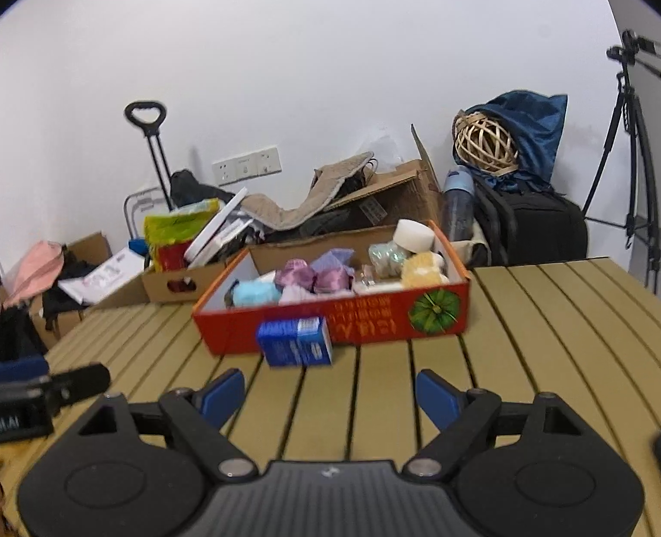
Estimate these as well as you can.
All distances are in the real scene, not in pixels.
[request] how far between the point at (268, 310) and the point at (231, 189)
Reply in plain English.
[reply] I get 87.8cm.
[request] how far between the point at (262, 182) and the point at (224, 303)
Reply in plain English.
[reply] I get 73.0cm.
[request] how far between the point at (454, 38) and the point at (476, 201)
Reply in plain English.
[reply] I get 63.3cm.
